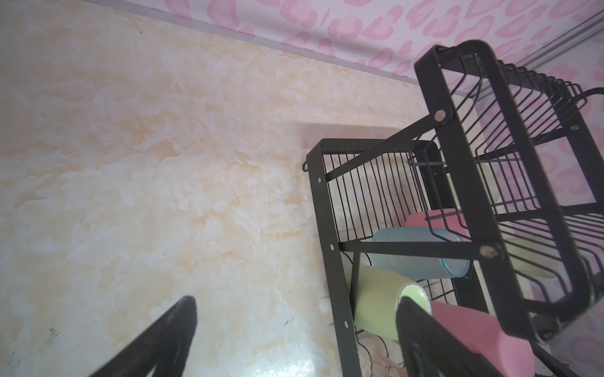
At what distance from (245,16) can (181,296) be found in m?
0.464

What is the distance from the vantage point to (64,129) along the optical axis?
27.3 centimetres

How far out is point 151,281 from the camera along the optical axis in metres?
0.267

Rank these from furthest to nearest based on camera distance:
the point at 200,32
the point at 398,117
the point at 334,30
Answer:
the point at 398,117 > the point at 334,30 > the point at 200,32

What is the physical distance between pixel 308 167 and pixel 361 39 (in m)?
0.334

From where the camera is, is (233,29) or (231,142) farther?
(233,29)

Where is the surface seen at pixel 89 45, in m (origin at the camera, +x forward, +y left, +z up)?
(0.308, 0.299, 0.196)

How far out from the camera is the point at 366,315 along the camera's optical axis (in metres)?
0.264

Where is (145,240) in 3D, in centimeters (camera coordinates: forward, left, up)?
(27.5, 19.3, -6.3)

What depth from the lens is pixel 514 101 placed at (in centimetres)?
12.8

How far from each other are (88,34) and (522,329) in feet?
1.848

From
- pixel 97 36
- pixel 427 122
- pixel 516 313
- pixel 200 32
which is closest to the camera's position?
pixel 516 313

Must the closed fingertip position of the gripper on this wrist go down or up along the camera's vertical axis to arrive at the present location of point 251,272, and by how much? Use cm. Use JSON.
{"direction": "down", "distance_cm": 6.5}

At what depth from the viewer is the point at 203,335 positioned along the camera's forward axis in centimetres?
27.3

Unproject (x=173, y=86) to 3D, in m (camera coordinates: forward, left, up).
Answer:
(0.337, 0.193, 0.153)

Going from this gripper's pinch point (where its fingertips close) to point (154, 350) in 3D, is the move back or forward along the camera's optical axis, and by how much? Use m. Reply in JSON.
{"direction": "back", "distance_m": 0.026}

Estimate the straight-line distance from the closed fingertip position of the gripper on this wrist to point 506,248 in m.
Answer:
0.143

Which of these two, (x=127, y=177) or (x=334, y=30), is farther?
(x=334, y=30)

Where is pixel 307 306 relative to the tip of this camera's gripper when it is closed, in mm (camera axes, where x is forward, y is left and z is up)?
(235, -21, -122)

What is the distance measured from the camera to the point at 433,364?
72 millimetres

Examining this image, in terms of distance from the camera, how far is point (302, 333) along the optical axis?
31.7cm

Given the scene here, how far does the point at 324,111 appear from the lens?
0.438 metres

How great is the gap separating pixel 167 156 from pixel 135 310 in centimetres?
19.0

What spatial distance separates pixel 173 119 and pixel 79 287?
23.1 centimetres

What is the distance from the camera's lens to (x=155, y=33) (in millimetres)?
348

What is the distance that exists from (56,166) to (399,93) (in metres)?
0.666

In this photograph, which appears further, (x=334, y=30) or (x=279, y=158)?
(x=334, y=30)
